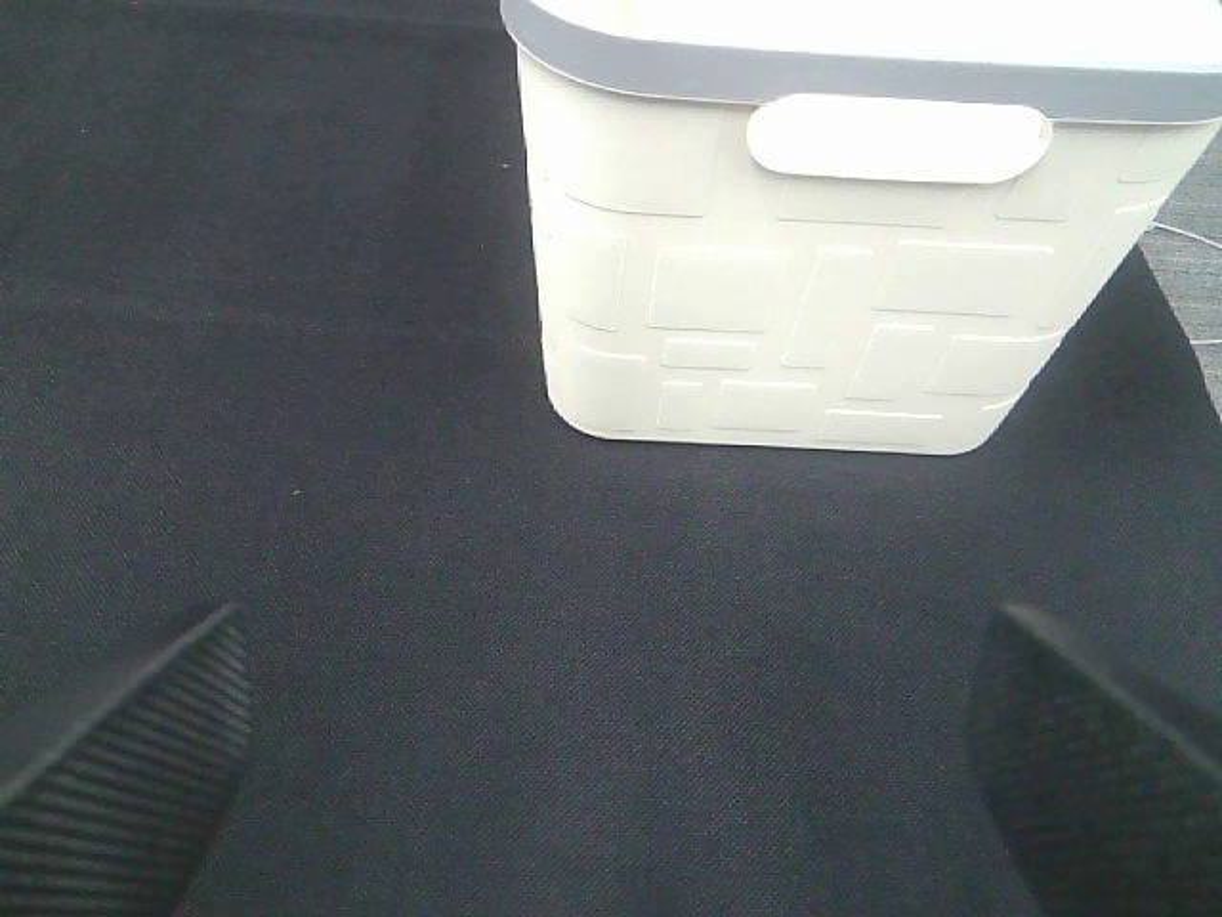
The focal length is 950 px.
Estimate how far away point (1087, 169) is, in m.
0.295
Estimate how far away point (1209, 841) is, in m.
0.076
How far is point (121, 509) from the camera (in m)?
0.383
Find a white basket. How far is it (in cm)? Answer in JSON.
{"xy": [841, 268], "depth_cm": 33.2}
